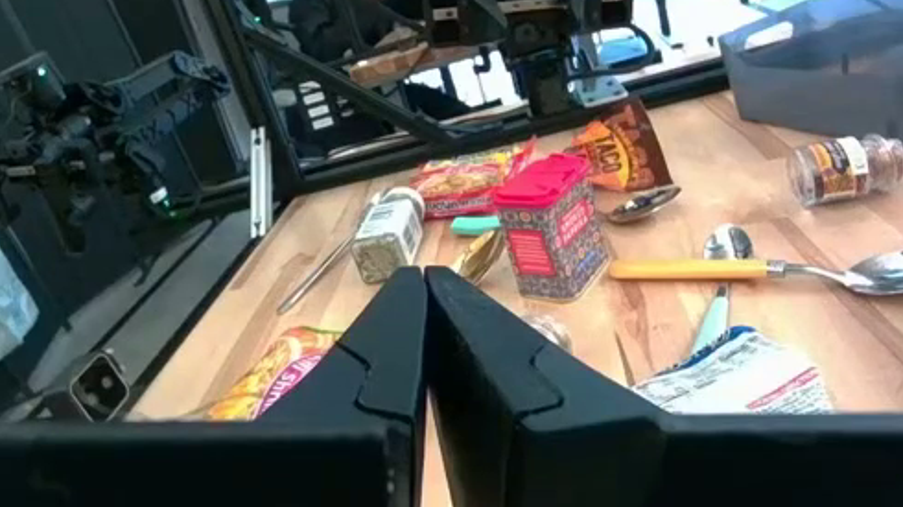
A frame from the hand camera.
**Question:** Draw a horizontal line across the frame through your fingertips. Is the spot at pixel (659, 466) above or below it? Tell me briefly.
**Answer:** In the frame, the spot at pixel (659, 466) is below the fingertips.

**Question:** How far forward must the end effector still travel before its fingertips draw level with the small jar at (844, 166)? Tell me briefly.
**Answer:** 28.1 cm forward.

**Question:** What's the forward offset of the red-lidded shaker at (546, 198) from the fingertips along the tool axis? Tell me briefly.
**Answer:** 26.8 cm in the pointing direction.

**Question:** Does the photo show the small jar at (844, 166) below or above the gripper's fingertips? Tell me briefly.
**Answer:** In the photo, the small jar at (844, 166) is above the gripper's fingertips.

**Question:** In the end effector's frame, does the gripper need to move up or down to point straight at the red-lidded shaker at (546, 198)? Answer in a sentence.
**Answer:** For pointing at the red-lidded shaker at (546, 198), the required vertical shift in the gripper's frame is down.

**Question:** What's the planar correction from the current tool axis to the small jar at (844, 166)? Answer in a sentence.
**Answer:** The alignment correction needed for the small jar at (844, 166) in the end effector's frame is 29.8 cm to the right and 6.3 cm down.

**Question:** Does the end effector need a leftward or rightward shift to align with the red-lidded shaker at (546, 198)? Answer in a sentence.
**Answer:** It's right for the red-lidded shaker at (546, 198).

